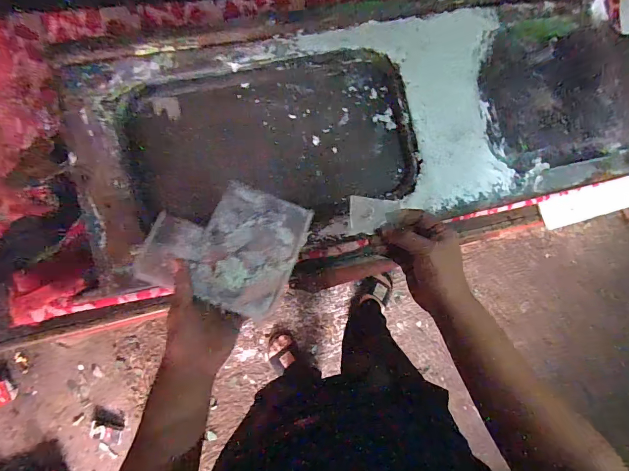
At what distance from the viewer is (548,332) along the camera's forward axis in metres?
1.408

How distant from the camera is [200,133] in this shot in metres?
0.599

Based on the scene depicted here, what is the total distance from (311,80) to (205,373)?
1.560 feet

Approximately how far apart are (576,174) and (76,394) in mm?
1586

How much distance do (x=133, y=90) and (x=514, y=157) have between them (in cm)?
64.0

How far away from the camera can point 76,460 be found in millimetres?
1222

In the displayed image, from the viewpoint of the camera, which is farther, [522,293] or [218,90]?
[522,293]

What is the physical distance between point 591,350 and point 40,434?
6.845 ft

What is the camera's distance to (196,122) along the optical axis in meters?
0.600

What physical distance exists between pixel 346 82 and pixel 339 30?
8.3 centimetres

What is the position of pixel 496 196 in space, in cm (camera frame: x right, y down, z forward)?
(31.6, -6.8, 61.8)

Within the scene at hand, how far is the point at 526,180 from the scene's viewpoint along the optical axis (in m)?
0.625

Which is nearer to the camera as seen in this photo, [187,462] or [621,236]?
[187,462]

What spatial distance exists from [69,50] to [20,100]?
5.57 inches

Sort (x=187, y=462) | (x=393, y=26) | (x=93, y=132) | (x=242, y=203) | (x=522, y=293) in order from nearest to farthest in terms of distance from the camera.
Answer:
(x=187, y=462)
(x=242, y=203)
(x=93, y=132)
(x=393, y=26)
(x=522, y=293)

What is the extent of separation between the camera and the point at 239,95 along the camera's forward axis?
605 mm

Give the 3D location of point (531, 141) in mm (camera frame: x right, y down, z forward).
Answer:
(388, -168, 637)

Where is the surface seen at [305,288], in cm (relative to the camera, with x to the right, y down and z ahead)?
(-3.1, 18.8, 128.7)

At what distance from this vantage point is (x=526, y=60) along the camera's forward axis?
64.2 cm

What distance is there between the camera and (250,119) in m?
0.610

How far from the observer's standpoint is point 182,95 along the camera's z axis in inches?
23.36

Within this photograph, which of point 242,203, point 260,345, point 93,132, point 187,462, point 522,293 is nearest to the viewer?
point 187,462
